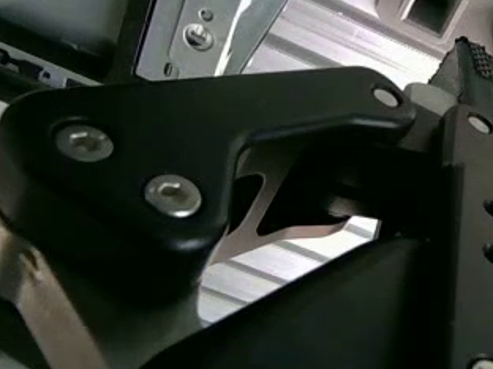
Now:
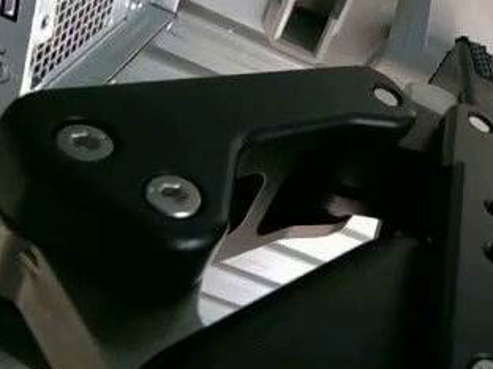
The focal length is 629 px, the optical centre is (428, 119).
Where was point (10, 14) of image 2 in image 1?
out of view
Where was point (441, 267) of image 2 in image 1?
on the gripper
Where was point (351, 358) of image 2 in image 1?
on the gripper
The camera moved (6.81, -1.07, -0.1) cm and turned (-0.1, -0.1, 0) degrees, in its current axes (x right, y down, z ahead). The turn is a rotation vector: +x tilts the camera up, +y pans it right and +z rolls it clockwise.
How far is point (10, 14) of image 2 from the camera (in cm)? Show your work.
In image 1: out of view, so can't triangulate
Estimated depth: about 19.3 cm
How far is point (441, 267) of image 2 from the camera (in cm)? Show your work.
In image 1: it moves with the camera, so can't triangulate
Estimated depth: about 8.2 cm
